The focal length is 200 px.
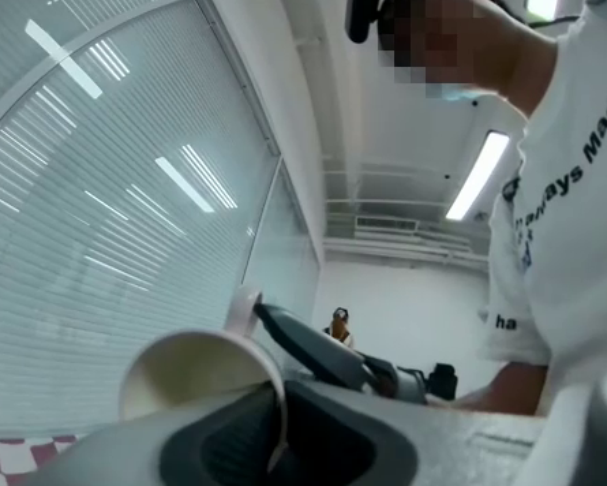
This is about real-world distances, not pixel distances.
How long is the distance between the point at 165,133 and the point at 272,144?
0.878m

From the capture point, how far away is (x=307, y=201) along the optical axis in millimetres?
2190

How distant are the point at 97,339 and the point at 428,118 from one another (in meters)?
2.918

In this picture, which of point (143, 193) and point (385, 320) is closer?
point (143, 193)

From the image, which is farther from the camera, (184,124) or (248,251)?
(248,251)

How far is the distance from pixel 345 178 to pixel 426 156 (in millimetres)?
1047

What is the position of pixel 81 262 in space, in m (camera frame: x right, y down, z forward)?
(-0.525, 0.021, 0.325)

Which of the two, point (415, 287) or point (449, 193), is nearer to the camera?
point (449, 193)

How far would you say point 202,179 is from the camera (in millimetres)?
762

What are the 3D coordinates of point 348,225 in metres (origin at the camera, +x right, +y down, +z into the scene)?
(0.767, -0.297, 3.564)

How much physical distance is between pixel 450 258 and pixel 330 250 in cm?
192.6

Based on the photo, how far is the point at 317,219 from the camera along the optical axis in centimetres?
271.2

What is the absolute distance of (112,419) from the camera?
298mm

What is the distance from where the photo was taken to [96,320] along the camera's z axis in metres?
0.342

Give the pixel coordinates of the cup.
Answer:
(193, 369)

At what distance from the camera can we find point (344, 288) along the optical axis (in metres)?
3.263

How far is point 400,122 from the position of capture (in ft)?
6.825

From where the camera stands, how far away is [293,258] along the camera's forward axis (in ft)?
6.378
